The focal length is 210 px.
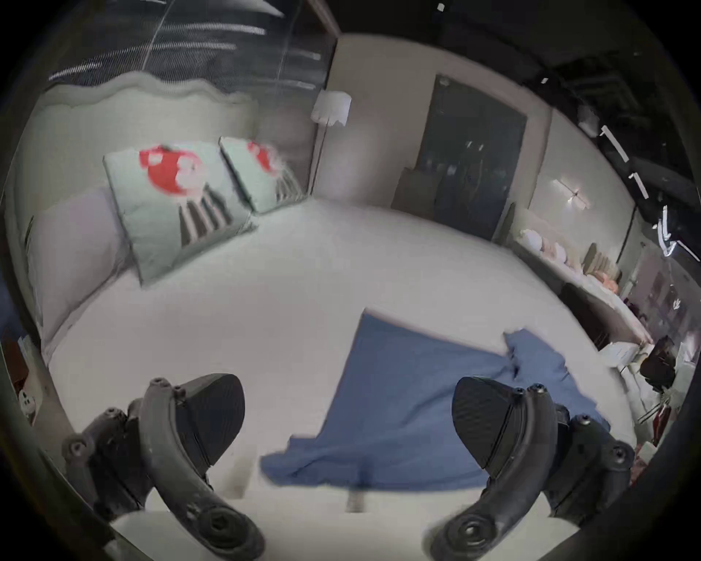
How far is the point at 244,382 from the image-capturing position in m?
0.229

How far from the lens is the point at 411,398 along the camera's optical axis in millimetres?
251

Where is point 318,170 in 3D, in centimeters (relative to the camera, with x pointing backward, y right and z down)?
(-252.0, -43.7, -147.8)

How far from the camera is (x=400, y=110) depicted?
202.2 centimetres

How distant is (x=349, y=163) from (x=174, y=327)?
2.735m

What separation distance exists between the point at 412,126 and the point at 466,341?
9.134ft

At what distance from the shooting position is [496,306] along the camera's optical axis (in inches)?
20.46

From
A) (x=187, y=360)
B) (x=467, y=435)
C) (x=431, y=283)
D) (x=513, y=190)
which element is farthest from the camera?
(x=513, y=190)

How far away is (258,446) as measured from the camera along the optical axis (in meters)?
0.165

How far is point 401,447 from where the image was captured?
0.190m

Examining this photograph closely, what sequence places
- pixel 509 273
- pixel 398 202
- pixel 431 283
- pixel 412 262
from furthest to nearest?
1. pixel 398 202
2. pixel 509 273
3. pixel 412 262
4. pixel 431 283

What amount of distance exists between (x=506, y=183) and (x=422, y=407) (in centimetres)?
330.1

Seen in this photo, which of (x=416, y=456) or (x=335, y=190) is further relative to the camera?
(x=335, y=190)

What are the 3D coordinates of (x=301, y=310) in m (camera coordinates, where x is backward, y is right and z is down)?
(-0.370, -0.090, 0.056)

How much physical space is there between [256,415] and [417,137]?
2.978m

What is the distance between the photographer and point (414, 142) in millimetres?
2225

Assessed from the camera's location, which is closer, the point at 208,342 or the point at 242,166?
the point at 208,342

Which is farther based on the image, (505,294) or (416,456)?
(505,294)

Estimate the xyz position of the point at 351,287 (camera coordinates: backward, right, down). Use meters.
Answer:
(-0.463, 0.000, 0.017)

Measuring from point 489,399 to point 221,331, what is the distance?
0.348m

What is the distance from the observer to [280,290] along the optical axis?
15.96 inches

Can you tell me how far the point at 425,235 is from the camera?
0.971 m

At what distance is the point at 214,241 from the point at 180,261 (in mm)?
116
